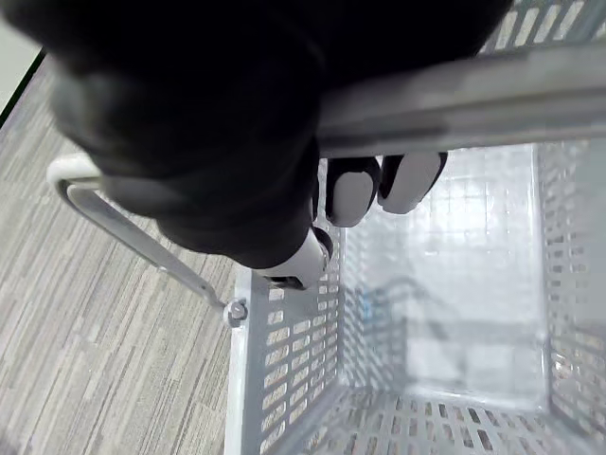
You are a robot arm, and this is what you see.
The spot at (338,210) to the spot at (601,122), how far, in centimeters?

roughly 6.7 centimeters

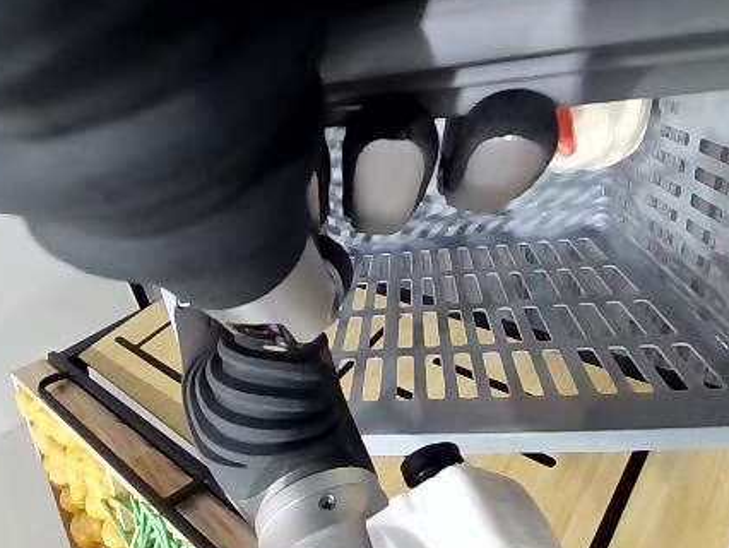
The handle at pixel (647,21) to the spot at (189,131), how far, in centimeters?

roughly 6.1 centimeters

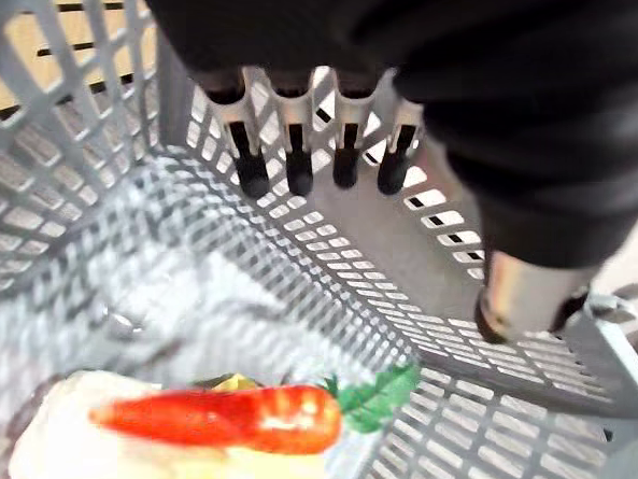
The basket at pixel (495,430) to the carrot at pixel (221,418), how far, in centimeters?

roughly 20.5 centimeters

